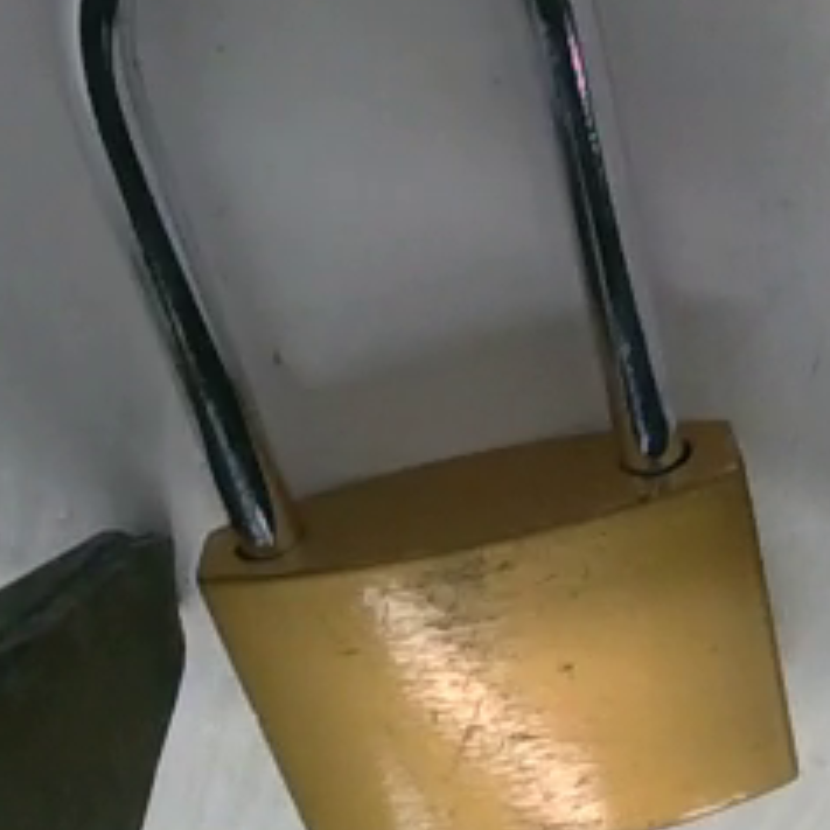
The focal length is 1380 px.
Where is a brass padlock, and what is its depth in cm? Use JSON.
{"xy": [509, 649], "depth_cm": 13.8}
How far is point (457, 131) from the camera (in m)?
0.13
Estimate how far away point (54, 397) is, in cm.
13.9
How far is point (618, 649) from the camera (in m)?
0.14
